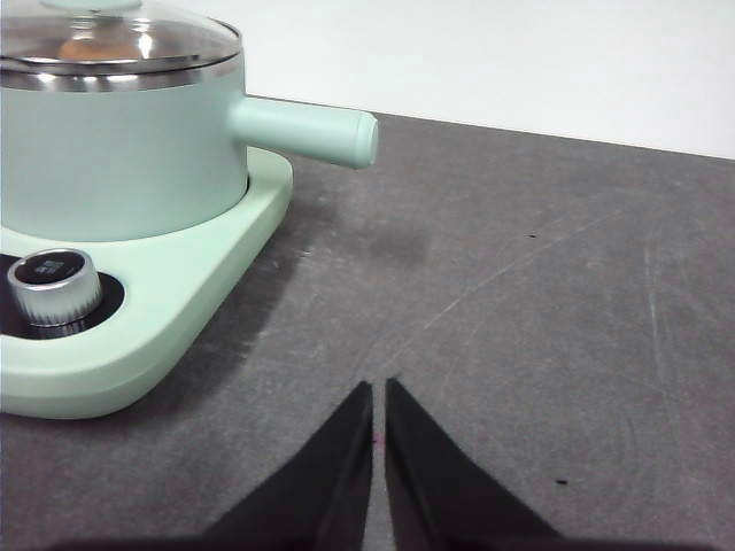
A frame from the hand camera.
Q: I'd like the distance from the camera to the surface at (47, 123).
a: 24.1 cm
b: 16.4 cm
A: a
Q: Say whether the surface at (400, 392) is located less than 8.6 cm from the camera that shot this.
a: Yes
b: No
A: b
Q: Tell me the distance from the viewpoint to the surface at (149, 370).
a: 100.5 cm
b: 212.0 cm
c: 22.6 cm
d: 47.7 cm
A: c
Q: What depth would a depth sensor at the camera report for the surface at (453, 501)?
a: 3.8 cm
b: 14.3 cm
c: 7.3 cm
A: c
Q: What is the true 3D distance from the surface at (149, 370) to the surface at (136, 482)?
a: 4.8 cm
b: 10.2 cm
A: a
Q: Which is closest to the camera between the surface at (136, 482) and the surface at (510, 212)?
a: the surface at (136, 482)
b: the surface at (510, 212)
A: a
